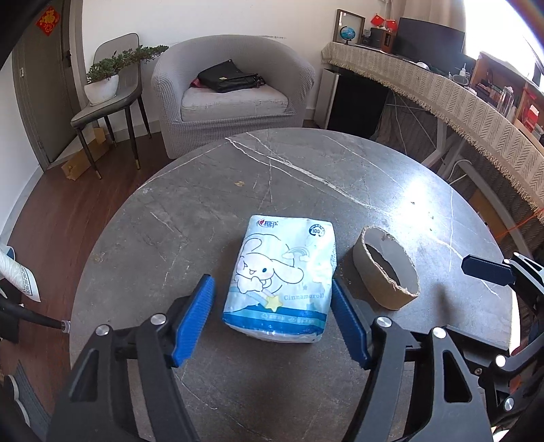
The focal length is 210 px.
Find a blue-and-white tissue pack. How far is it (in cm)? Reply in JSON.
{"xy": [278, 298], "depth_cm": 10.1}
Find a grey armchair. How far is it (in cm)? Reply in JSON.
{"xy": [288, 74], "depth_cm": 78.3}
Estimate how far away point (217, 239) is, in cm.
14.6
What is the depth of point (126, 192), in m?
0.885
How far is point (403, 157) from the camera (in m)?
0.261
